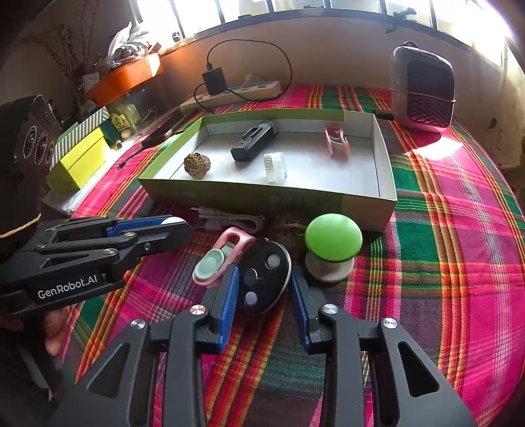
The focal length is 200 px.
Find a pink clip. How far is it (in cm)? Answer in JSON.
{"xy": [234, 235], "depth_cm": 13.6}
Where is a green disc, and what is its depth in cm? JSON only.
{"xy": [332, 236], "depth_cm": 10.8}
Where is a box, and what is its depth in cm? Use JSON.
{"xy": [356, 186], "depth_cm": 16.8}
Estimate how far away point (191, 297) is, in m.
0.133
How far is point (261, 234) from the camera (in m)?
0.156
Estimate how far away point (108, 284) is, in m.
0.070
